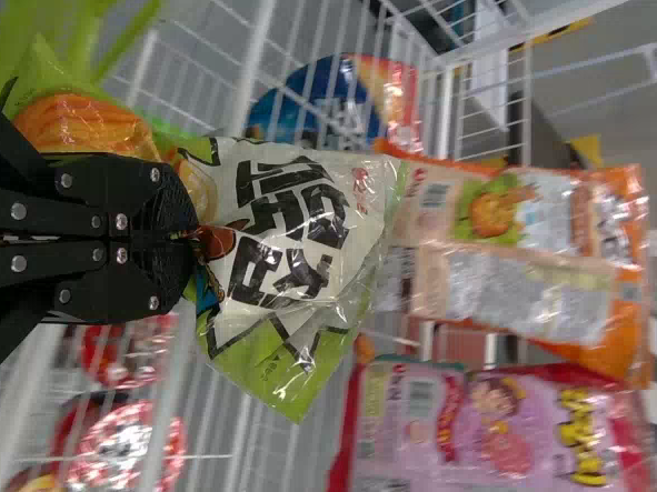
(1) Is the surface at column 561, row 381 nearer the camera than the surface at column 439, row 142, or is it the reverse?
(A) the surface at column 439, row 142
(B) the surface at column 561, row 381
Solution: B
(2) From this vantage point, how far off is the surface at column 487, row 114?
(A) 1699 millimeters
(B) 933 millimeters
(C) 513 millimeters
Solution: A
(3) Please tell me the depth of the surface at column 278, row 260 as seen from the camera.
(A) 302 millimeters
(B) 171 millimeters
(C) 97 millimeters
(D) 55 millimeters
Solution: B
